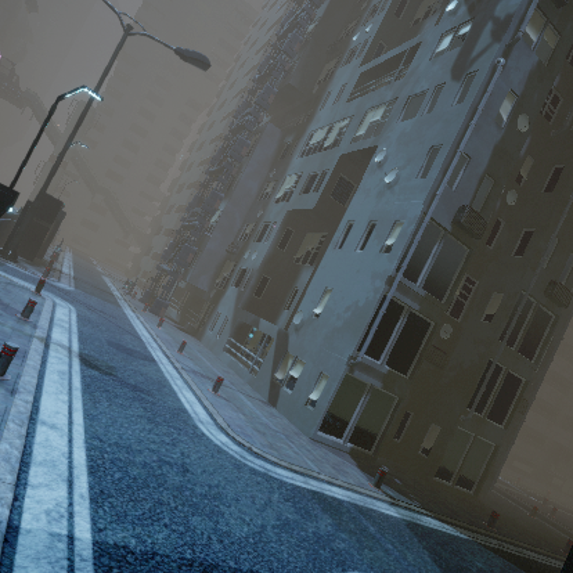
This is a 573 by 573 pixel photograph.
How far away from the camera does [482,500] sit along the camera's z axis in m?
20.0

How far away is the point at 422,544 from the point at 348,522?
2.26 meters

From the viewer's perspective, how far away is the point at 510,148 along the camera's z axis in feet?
55.2

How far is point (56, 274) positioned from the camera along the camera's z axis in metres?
24.1

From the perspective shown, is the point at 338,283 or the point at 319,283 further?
the point at 319,283

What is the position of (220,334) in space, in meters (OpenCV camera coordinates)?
(-3.76, 2.73, 24.81)

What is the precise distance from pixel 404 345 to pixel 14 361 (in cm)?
1227

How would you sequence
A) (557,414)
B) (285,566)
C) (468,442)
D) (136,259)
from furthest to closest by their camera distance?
(136,259) → (557,414) → (468,442) → (285,566)

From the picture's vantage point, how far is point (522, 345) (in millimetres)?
18852

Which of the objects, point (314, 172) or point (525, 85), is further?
point (314, 172)

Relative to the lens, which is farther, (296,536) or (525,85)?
(525,85)

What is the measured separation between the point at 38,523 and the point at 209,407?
7950mm

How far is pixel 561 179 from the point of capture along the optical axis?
18.8 m

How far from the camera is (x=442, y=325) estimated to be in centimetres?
1858

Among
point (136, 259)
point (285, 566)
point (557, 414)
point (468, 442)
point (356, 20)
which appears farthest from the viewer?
point (136, 259)

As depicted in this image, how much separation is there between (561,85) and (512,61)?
5.09 meters

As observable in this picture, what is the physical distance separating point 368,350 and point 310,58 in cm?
2342

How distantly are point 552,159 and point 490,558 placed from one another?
16006 millimetres

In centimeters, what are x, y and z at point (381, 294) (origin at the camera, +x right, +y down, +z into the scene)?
(313, 28, 1496)

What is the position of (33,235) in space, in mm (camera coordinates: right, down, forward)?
(-14133, -2794, 24120)

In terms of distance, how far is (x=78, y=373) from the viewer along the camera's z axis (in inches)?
373

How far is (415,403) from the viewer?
60.7 feet

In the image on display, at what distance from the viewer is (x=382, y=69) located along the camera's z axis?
23876mm
